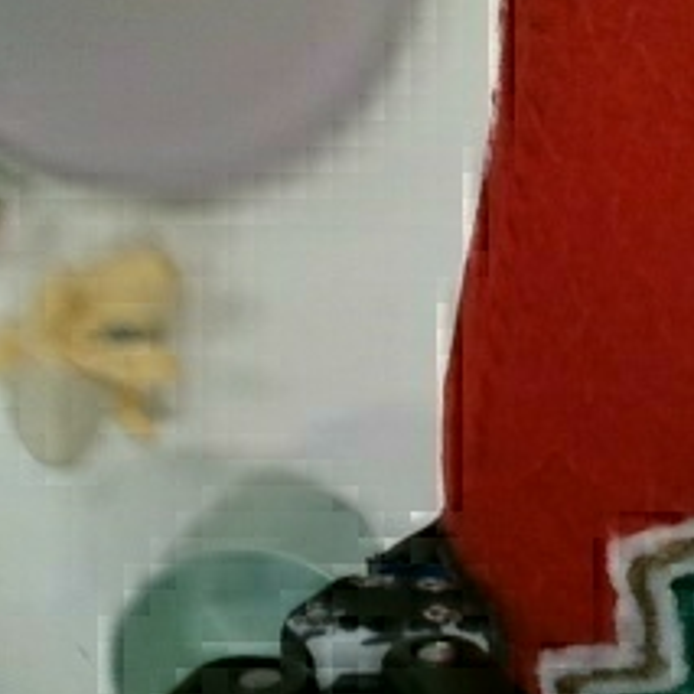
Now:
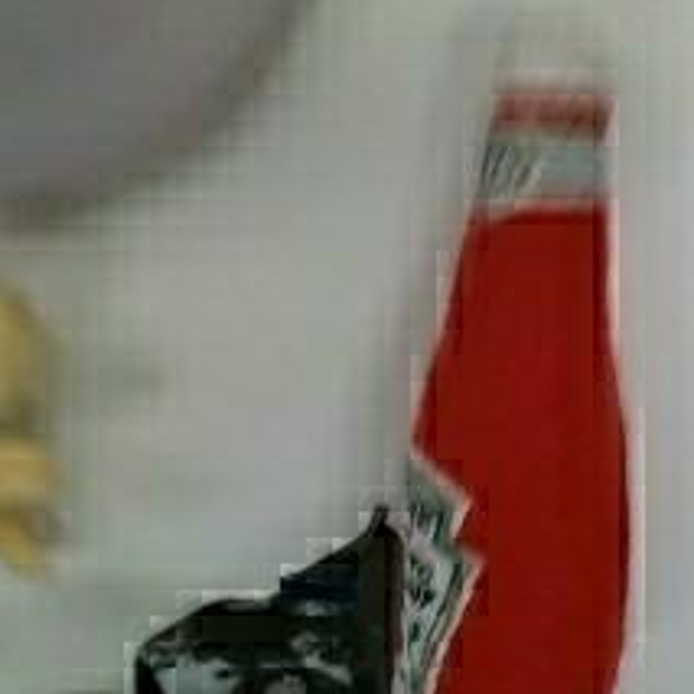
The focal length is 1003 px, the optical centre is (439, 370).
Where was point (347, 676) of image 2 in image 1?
on the gripper
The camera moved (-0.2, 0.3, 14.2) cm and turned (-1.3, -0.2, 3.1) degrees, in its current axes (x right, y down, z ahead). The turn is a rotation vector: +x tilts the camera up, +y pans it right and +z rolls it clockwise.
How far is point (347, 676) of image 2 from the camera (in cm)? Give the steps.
Same point in image 1: it moves with the camera, so can't triangulate
Depth ~ 10.8 cm
